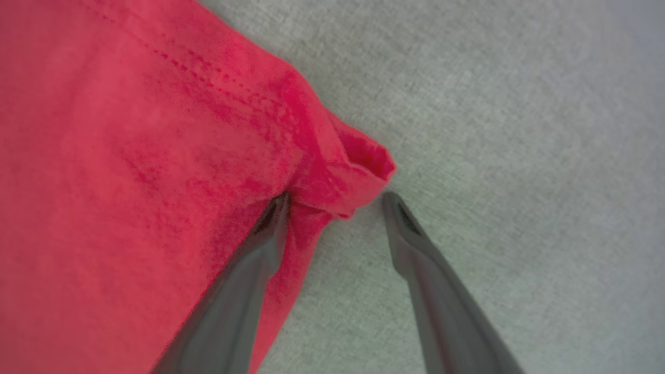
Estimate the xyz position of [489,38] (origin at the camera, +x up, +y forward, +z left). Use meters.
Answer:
(0.046, 0.078, -0.050)

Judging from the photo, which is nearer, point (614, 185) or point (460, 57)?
point (460, 57)

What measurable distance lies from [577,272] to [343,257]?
0.113m

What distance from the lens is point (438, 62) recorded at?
0.258 feet

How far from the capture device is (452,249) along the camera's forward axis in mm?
102

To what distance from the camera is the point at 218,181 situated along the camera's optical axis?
3.33 inches

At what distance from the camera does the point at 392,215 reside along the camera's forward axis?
0.084 m

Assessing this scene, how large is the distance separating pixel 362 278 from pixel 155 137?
0.086m

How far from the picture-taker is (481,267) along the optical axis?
0.105m

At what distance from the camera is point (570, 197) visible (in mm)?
101

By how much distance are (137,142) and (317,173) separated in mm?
58

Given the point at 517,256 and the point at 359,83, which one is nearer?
the point at 359,83

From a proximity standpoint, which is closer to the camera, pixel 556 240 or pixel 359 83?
pixel 359 83

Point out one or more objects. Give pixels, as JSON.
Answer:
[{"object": "garment", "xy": [343, 171]}]

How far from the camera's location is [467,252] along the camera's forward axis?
0.102 m

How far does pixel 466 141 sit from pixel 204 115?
8.8 centimetres

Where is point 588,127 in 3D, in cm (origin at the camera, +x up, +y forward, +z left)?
(2.2, 9.3, -9.8)

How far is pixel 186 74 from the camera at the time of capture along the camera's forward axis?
0.076 m
